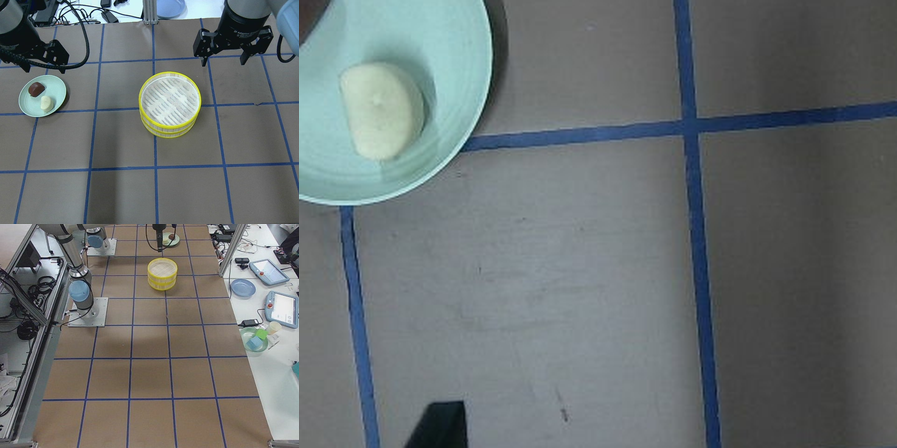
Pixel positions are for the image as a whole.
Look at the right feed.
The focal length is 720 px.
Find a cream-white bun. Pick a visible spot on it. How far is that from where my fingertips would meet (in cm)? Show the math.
Where the fingertips would meet: at (681, 417), depth: about 16.0 cm
Cream-white bun: at (383, 109), depth: about 45.0 cm
Forward = object depth - fingertip depth = 45.0 - 16.0 = 29.0 cm
Right of the fingertips: about -16.4 cm
Down from the fingertips: about -8.8 cm
Total distance = sqrt(forward^2 + right^2 + down^2) = sqrt(29.0^2 + (-16.4)^2 + (-8.8)^2) = 34.5 cm
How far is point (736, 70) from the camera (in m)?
0.48
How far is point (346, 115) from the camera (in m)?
0.46
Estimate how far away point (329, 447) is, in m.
0.51
